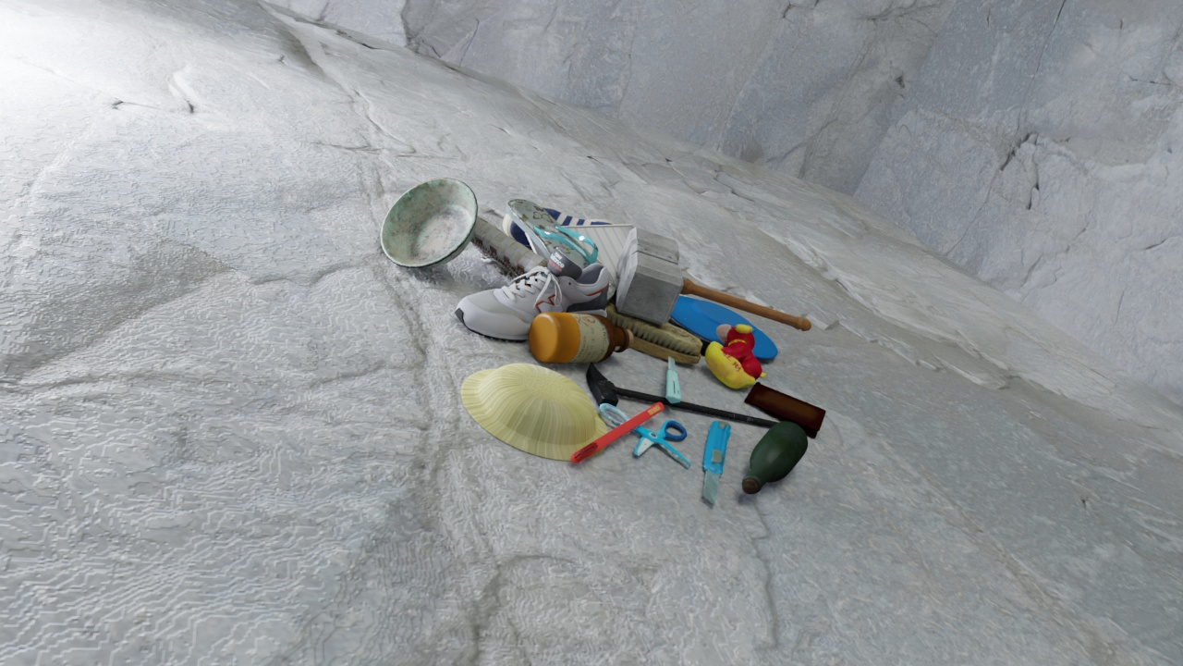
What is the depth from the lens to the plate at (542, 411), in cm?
99.6
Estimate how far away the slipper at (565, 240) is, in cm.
134.4
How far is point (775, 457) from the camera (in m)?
1.029
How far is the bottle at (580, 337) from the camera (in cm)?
116.5
